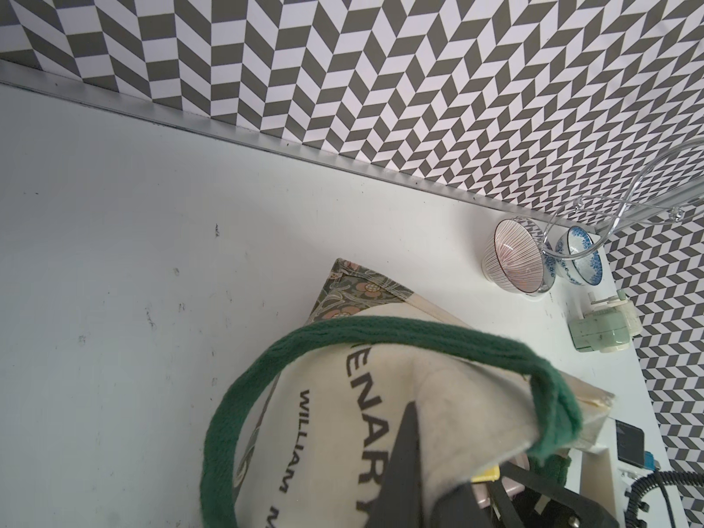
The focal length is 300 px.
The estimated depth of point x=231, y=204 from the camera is 35.6 cm.
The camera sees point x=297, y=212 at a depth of 39.3 cm.
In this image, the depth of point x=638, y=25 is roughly 30.7 cm.
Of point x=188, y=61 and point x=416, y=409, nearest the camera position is point x=416, y=409.
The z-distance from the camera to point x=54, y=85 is 31.2 cm.
